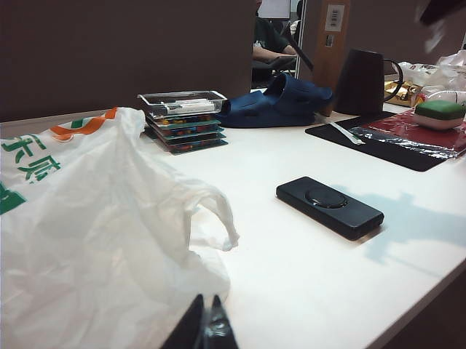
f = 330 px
Query: From the wrist camera, does the bag located at (103, 273) show up left or right of the gripper? Answer in JSON.
Result: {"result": "left"}
Query: Ignoring left-right and up-down, how far ahead of the fingers along the tool axis is the bag located at (103, 273)? [inches] Answer in JSON.
Result: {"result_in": 4.6}
